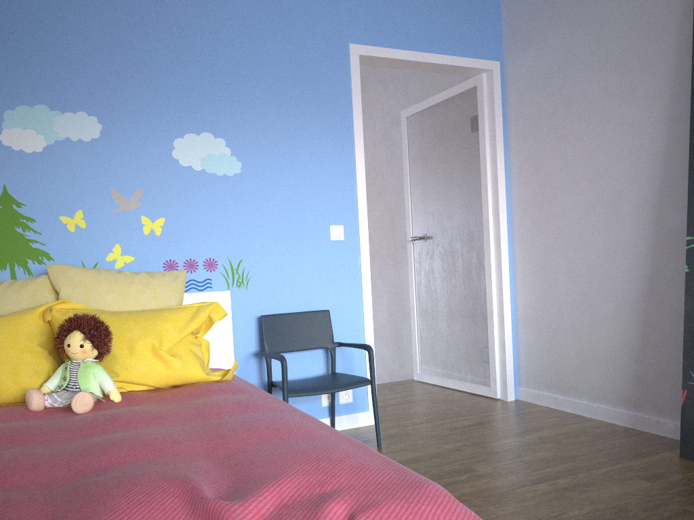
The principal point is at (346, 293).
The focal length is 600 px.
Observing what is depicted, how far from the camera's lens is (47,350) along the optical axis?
216 centimetres

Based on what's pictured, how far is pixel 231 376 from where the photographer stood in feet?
7.87

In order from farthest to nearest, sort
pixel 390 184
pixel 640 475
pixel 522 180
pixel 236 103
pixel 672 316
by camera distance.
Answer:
pixel 390 184, pixel 522 180, pixel 236 103, pixel 672 316, pixel 640 475

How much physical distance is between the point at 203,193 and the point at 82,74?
0.75 m

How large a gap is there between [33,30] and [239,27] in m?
0.95

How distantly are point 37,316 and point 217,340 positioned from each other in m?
0.93

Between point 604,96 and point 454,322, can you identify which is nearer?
point 604,96

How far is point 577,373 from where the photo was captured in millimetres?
3368

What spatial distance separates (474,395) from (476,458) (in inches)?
53.1

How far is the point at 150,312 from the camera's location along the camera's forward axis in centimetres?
232

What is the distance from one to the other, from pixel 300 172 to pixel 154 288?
41.2 inches

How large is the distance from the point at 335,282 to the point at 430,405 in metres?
1.08

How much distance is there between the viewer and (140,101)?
9.41 ft

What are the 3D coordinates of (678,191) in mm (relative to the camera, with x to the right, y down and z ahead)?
(1515, -462, 2741)

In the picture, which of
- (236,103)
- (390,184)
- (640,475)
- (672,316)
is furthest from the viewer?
(390,184)

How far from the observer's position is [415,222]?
178 inches

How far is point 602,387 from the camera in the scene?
321 cm

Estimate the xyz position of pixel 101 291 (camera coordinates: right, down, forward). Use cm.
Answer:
(-101, -1, 248)

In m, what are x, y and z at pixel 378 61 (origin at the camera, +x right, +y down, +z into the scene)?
(0.18, -1.34, 3.46)

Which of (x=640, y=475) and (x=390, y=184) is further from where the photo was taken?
(x=390, y=184)

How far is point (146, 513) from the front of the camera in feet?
3.50

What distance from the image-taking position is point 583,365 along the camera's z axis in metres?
3.32

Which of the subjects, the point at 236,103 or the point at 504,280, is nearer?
the point at 236,103
